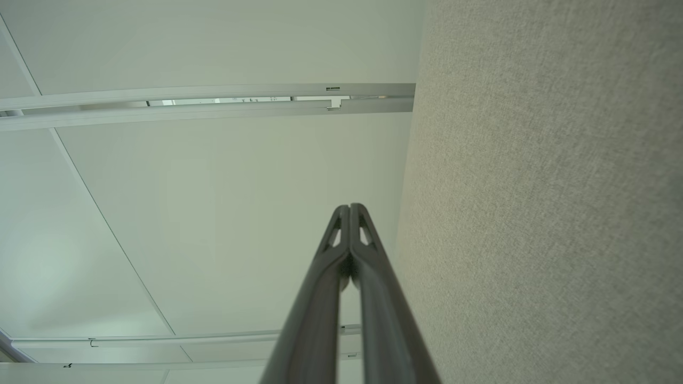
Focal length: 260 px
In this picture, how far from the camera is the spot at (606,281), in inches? 5.1 inches
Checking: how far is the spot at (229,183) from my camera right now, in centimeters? 59.6 centimeters
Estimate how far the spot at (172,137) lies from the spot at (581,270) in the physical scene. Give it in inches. 26.2 inches
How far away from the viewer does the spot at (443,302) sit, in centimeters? 32.2 centimeters
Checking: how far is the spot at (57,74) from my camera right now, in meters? 0.527 meters
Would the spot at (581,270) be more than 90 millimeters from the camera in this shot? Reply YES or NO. YES
